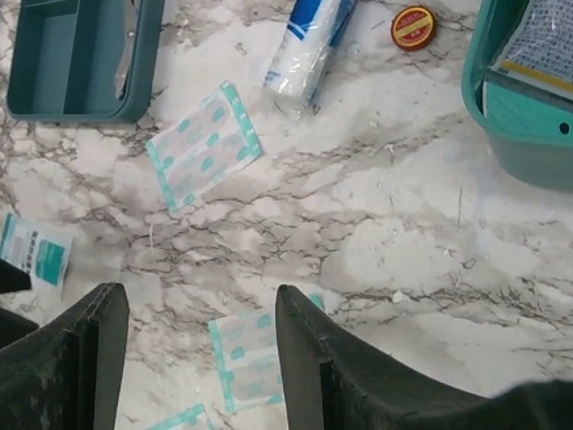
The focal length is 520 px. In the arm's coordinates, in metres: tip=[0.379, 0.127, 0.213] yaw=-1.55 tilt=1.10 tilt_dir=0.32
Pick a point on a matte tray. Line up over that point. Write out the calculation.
Matte tray: at (71, 29)
Going straight down, the gripper lands at: (377, 299)
Offset right in the image: about -0.262 m
Offset up in the image: about 0.255 m
Image right, in the arm's axes = (cos(yaw), sin(yaw)) = (cos(-1.55), sin(-1.55)) = (0.021, -1.000)
Image up, in the arm's axes = (-sin(yaw), cos(yaw)) = (1.000, 0.021)
Move = offset right * image right + offset up * image up = -0.262 * (0.021, -1.000) + 0.255 * (1.000, 0.021) = (0.249, 0.267) m
New position = tip + move = (0.379, 0.127) + (0.249, 0.267) = (0.628, 0.394) m
Distance to move = sqrt(0.249^2 + 0.267^2) = 0.365 m
Lined up before moving (within 0.02 m)? 0.365 >= 0.02, so no
